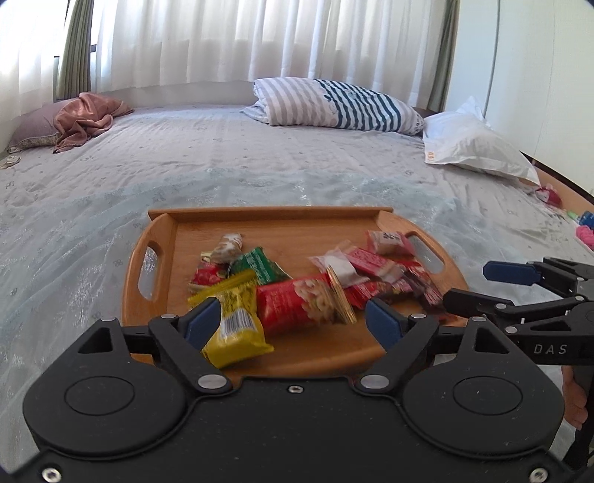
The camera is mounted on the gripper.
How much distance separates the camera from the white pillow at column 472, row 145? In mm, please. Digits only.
838

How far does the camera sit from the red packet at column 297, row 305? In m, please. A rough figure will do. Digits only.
0.22

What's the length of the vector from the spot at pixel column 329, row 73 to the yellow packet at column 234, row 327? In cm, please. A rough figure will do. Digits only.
164

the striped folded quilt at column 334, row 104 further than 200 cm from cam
No.

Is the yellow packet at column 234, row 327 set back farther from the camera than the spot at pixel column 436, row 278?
No.

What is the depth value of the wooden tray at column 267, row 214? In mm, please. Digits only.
385

